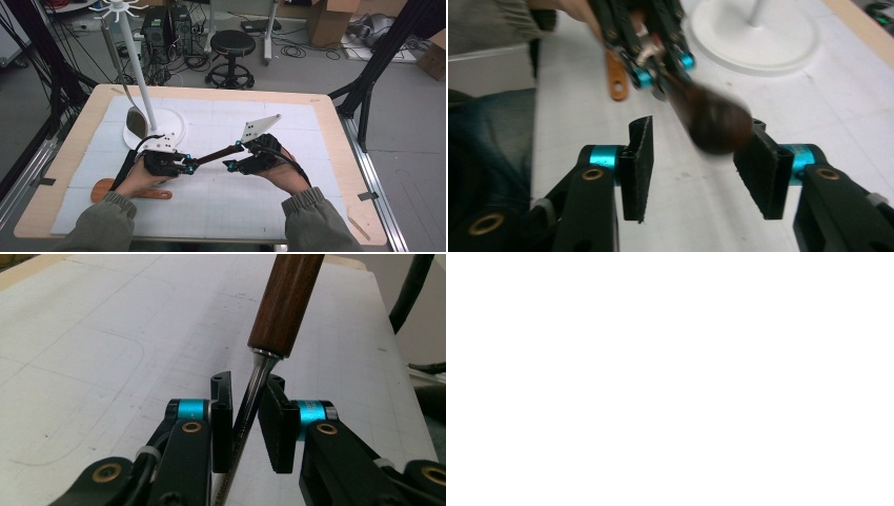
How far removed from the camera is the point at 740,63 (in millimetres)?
326

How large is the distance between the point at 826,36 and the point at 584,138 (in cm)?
40.4

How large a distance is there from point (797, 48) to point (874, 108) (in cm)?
13.0

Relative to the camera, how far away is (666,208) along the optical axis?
23.3cm

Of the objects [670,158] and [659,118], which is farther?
[659,118]

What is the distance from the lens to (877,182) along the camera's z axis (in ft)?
0.817

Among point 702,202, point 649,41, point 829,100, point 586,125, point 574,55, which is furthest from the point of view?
point 574,55

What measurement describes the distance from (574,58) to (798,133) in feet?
1.074

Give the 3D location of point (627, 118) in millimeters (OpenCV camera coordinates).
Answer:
(-55, -9, 288)

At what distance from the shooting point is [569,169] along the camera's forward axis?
253 millimetres

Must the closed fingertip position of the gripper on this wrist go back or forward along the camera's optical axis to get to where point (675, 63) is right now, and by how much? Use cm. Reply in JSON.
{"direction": "forward", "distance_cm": 9.3}

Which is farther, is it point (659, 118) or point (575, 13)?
point (659, 118)

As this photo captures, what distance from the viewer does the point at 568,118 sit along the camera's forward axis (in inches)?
11.30

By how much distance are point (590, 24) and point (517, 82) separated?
3.746ft

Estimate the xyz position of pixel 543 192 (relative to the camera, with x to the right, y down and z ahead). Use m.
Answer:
(-0.135, 0.071, 0.241)

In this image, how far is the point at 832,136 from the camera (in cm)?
27.7

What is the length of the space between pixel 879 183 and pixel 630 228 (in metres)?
0.272

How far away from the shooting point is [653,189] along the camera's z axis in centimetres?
24.3

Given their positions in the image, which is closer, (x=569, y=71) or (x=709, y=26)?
(x=569, y=71)

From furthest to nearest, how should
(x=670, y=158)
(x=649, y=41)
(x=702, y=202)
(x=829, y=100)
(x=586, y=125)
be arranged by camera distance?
(x=829, y=100)
(x=586, y=125)
(x=670, y=158)
(x=702, y=202)
(x=649, y=41)

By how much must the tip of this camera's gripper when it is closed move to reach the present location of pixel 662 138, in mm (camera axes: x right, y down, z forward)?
(-18, 10, 162)

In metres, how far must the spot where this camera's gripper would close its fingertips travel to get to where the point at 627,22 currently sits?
0.129

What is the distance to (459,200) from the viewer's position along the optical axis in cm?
26.7

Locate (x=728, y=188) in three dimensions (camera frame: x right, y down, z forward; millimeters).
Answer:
(61, 67, 244)

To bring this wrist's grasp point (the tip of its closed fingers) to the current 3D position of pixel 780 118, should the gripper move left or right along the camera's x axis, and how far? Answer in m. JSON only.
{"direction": "right", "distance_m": 0.131}

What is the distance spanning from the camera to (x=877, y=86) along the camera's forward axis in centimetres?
31.9

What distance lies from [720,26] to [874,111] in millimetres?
244
